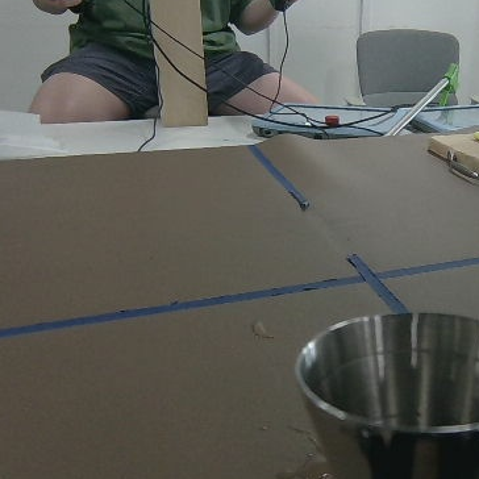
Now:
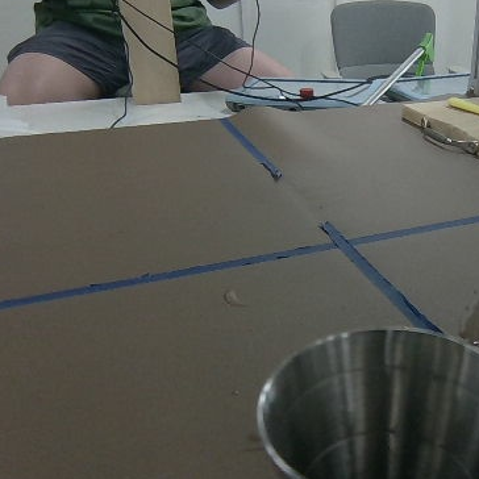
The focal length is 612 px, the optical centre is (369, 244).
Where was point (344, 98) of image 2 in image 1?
[368, 126]
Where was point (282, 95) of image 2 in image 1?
[307, 122]
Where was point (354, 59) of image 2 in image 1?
[378, 87]
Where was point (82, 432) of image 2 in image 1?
[110, 463]
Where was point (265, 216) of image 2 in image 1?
[292, 246]
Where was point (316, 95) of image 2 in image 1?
[341, 123]
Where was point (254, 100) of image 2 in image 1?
[279, 126]
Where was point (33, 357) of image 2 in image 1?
[63, 383]
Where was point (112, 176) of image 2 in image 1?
[142, 201]
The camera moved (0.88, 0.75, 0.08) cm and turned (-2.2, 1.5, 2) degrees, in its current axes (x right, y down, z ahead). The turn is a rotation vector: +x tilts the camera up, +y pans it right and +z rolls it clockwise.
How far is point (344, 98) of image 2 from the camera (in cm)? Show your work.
In image 1: (368, 126)
Lens distortion: small
With the camera's turn undone = (368, 126) rotated by (2.2, -1.5, -2) degrees = (347, 102)
Disparity in y = 102 - 98 = 4 px, too small to triangulate
Estimated depth ≈ 121.6 cm
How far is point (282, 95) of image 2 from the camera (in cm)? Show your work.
In image 1: (307, 122)
Lens distortion: small
With the camera's turn undone = (307, 122) rotated by (2.2, -1.5, -2) degrees = (285, 100)
Disparity in y = 100 - 95 = 5 px, too small to triangulate
Estimated depth ≈ 122.3 cm
